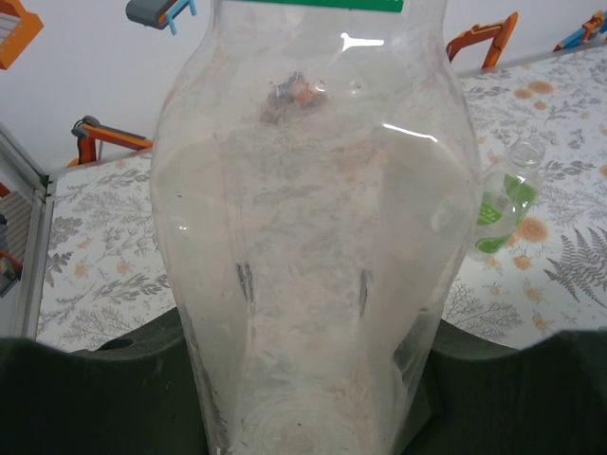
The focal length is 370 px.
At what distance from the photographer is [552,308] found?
42.2 centimetres

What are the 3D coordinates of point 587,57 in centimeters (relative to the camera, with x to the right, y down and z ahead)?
(54.6, -32.5, 69.9)

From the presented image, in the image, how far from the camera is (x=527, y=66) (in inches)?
27.35

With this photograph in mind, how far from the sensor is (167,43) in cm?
53.7

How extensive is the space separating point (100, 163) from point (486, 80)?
70.5 centimetres

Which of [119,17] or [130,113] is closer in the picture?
[119,17]

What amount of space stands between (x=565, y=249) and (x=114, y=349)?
1.777 feet

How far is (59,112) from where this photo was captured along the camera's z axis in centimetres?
56.7

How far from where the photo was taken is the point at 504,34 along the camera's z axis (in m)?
0.692

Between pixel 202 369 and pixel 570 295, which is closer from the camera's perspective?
pixel 202 369

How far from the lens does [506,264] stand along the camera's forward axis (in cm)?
45.8

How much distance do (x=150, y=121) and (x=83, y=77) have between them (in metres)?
0.115

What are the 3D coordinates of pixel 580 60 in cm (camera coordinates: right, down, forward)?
(53.1, -31.8, 69.6)

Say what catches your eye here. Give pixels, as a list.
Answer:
- clear bottle (313, 237)

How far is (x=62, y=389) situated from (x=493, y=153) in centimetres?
63.5

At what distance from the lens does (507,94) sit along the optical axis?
2.137 feet

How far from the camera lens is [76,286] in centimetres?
48.0

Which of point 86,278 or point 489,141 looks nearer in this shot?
point 86,278
